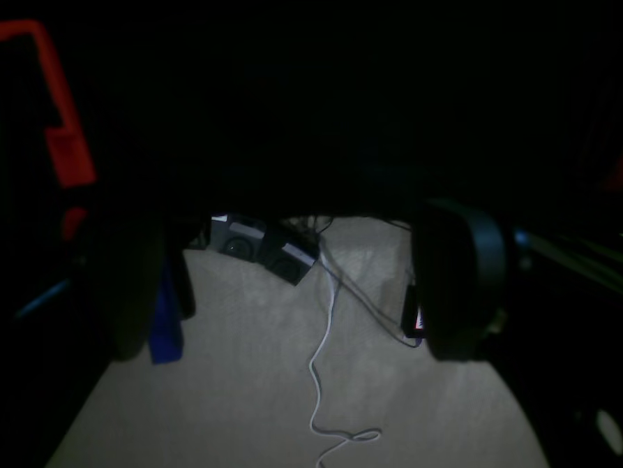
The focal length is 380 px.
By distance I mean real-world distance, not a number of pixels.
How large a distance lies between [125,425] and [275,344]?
9.7cm

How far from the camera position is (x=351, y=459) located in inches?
8.14

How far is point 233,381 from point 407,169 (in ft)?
0.44

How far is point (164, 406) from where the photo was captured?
195 mm

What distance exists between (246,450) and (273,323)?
0.08 metres

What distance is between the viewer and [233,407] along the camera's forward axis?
0.20 metres

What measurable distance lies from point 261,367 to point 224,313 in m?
0.03

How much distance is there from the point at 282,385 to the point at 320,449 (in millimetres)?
46

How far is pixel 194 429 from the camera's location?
0.20 metres

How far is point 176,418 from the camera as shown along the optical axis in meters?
0.20

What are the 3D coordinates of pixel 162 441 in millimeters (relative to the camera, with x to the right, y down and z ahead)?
(-81, 113, 200)

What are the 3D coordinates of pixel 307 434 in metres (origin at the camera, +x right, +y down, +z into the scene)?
(-0.002, 0.108, 0.201)

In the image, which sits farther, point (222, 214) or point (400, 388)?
point (400, 388)

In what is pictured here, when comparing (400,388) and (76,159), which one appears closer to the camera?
(76,159)

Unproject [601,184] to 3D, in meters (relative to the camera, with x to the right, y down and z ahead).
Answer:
(0.114, -0.019, 0.154)

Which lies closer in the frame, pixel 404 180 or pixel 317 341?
pixel 404 180

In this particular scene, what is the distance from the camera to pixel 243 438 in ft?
0.66

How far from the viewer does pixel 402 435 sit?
204mm

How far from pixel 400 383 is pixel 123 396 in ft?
0.48

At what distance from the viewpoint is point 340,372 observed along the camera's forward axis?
19.2 centimetres

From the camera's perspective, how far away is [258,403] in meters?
0.20
